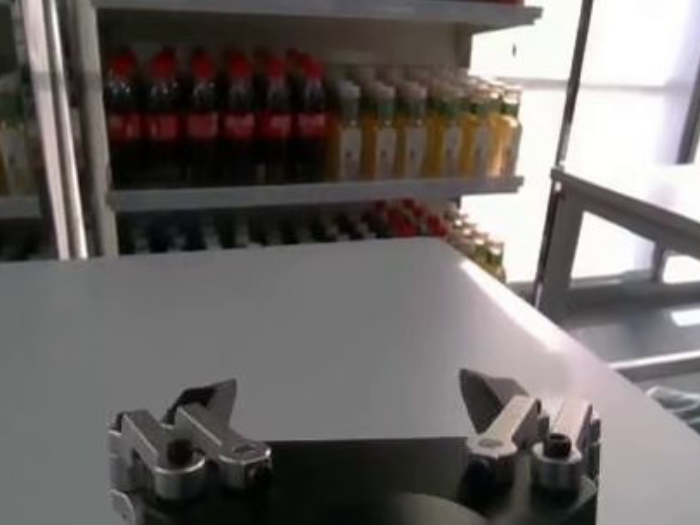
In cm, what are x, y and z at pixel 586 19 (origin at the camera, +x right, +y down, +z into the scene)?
(45.0, -46.2, 110.3)

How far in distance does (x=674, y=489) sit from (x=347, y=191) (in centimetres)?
90.9

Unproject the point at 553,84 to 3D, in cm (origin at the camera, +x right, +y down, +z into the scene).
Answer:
(67.4, -59.2, 192.2)

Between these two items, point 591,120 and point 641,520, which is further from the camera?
point 591,120

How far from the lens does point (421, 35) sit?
1490 millimetres

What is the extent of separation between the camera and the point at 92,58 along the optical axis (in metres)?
1.033

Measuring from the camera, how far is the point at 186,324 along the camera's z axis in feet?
1.548

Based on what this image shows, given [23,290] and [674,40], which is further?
[674,40]

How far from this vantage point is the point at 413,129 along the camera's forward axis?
1.182 metres

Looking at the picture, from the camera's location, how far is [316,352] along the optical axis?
17.47 inches

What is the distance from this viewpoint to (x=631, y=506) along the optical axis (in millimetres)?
312

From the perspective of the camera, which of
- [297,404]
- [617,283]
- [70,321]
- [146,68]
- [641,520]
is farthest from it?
[617,283]

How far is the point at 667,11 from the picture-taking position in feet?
6.545

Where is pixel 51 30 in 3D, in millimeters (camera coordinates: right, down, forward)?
(-453, -351, 853)

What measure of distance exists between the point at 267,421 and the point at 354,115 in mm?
882

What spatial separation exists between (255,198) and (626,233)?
185.2 cm

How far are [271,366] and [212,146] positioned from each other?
0.764 metres

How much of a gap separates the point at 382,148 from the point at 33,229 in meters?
0.780

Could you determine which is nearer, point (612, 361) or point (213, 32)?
point (213, 32)

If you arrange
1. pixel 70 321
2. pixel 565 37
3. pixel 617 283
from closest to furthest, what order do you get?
1. pixel 70 321
2. pixel 565 37
3. pixel 617 283

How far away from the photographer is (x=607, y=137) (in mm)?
2137

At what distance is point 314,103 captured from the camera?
1.118 meters

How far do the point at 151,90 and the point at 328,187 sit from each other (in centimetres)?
37.7
